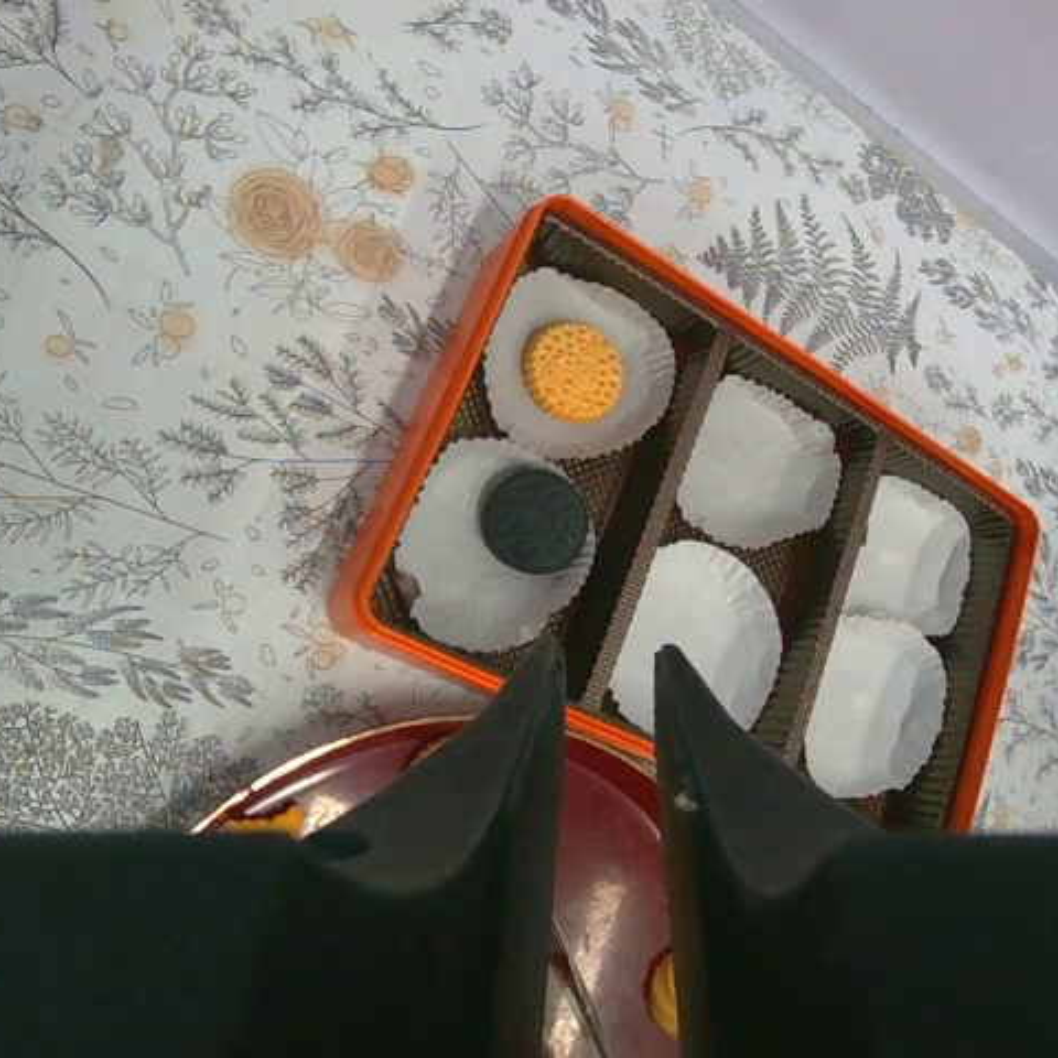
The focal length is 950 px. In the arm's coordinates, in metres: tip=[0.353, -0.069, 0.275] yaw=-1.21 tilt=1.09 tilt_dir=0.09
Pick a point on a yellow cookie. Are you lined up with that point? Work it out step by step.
Yellow cookie: at (571, 362)
Spot straight below the gripper: (310, 670)
Offset right in the image ~ 0.106 m
Offset up in the image ~ 0.142 m
Image right, in the arm's axes = (cos(yaw), sin(yaw)) = (cos(-1.21), sin(-1.21)) = (0.353, -0.936)
Image up, in the arm's axes = (-sin(yaw), cos(yaw)) = (0.936, 0.353)
Move = offset right * image right + offset up * image up = 0.106 * (0.353, -0.936) + 0.142 * (0.936, 0.353) = (0.170, -0.049) m
New position = tip + move = (0.353, -0.069) + (0.170, -0.049) = (0.523, -0.118) m
Distance to move = sqrt(0.170**2 + (-0.049)**2) = 0.177 m
Lined up (within 0.02 m)? 0.177 >= 0.02, so no
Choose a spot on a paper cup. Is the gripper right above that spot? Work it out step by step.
Paper cup: at (702, 611)
Spot straight below the gripper: (310, 670)
Offset right in the image ~ 0.179 m
Offset up in the image ~ 0.031 m
Image right, in the arm's axes = (cos(yaw), sin(yaw)) = (cos(-1.21), sin(-1.21)) = (0.353, -0.936)
Image up, in the arm's axes = (-sin(yaw), cos(yaw)) = (0.936, 0.353)
Move = offset right * image right + offset up * image up = 0.179 * (0.353, -0.936) + 0.031 * (0.936, 0.353) = (0.092, -0.157) m
New position = tip + move = (0.353, -0.069) + (0.092, -0.157) = (0.445, -0.226) m
Distance to move = sqrt(0.092**2 + (-0.157)**2) = 0.182 m
Lined up (within 0.02 m)? 0.182 >= 0.02, so no
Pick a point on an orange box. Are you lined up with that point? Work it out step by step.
Orange box: at (560, 225)
Spot straight below the gripper: (310, 670)
Offset right in the image ~ 0.089 m
Offset up in the image ~ 0.195 m
Image right, in the arm's axes = (cos(yaw), sin(yaw)) = (cos(-1.21), sin(-1.21)) = (0.353, -0.936)
Image up, in the arm's axes = (-sin(yaw), cos(yaw)) = (0.936, 0.353)
Move = offset right * image right + offset up * image up = 0.089 * (0.353, -0.936) + 0.195 * (0.936, 0.353) = (0.214, -0.014) m
New position = tip + move = (0.353, -0.069) + (0.214, -0.014) = (0.567, -0.083) m
Distance to move = sqrt(0.214**2 + (-0.014)**2) = 0.214 m
Lined up (within 0.02 m)? 0.214 >= 0.02, so no
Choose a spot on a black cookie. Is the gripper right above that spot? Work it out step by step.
Black cookie: at (534, 512)
Spot straight below the gripper: (310, 670)
Offset right in the image ~ 0.089 m
Offset up in the image ~ 0.070 m
Image right, in the arm's axes = (cos(yaw), sin(yaw)) = (cos(-1.21), sin(-1.21)) = (0.353, -0.936)
Image up, in the arm's axes = (-sin(yaw), cos(yaw)) = (0.936, 0.353)
Move = offset right * image right + offset up * image up = 0.089 * (0.353, -0.936) + 0.070 * (0.936, 0.353) = (0.097, -0.059) m
New position = tip + move = (0.353, -0.069) + (0.097, -0.059) = (0.450, -0.128) m
Distance to move = sqrt(0.097**2 + (-0.059)**2) = 0.114 m
Lined up (within 0.02 m)? 0.114 >= 0.02, so no
